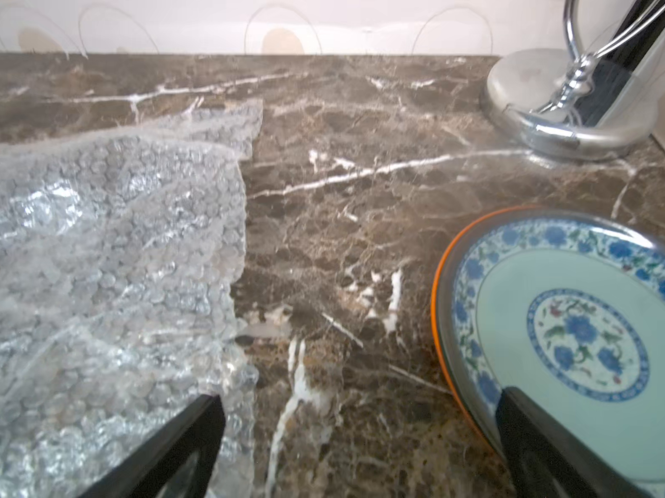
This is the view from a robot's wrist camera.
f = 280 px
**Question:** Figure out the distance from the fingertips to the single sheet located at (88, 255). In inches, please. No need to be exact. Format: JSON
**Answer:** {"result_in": 8}

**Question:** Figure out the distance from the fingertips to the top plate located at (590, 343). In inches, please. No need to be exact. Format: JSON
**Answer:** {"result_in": 5}

